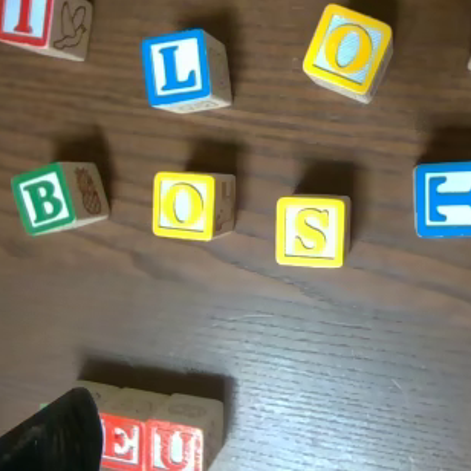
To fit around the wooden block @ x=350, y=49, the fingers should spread 3.3cm.
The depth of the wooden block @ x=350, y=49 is 20.4cm.
